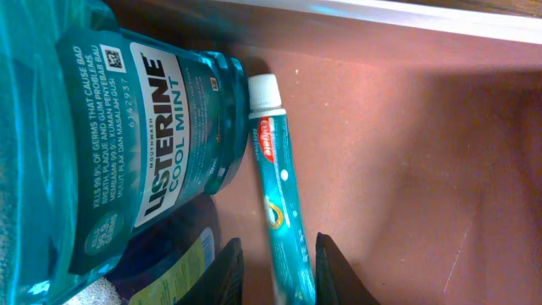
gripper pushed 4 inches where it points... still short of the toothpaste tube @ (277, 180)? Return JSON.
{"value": false}
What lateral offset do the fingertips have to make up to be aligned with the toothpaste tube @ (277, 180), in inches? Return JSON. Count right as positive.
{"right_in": 0.2}
